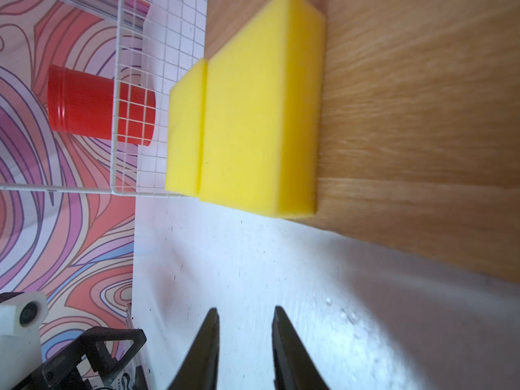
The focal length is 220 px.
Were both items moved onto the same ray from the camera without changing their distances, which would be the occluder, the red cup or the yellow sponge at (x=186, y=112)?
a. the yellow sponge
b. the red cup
a. the yellow sponge
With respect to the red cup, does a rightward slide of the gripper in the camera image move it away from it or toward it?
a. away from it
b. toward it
a. away from it
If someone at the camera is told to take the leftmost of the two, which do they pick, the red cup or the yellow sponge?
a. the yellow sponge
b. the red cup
b. the red cup
